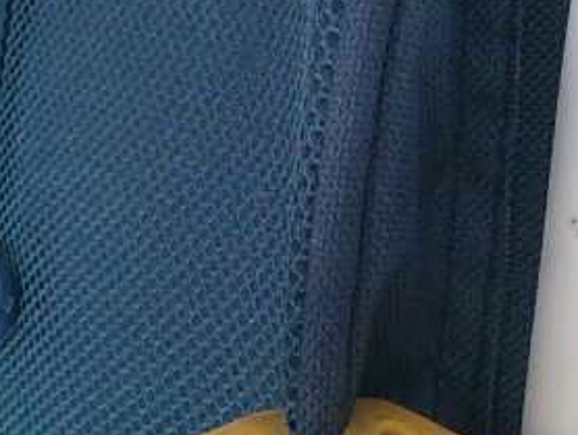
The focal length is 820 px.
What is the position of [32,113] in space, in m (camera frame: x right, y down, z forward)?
(-0.037, -0.015, 0.118)

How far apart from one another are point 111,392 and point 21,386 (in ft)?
0.052

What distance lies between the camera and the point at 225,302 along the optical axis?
0.103 m

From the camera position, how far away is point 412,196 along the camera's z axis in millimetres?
93

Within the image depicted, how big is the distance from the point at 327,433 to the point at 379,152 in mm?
28

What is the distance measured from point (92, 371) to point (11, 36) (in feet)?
0.165

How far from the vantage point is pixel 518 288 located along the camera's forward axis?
4.10 inches

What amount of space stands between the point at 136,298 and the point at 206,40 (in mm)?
35

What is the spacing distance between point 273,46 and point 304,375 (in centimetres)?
4.2

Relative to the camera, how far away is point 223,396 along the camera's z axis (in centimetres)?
10.2

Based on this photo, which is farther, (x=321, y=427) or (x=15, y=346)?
(x=15, y=346)

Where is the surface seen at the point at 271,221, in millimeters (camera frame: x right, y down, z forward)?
(-2, 0, 101)

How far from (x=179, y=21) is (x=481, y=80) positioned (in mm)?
40

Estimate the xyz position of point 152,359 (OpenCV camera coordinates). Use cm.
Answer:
(-1.7, 1.8, 10.7)

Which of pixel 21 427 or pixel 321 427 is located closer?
pixel 321 427

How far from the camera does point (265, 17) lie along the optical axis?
103 mm

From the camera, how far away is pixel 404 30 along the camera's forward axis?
8.3 centimetres

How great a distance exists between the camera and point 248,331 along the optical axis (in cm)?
10.1

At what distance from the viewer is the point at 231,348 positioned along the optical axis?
0.335 ft

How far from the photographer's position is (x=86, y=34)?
0.372ft

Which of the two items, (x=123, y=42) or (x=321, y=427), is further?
(x=123, y=42)
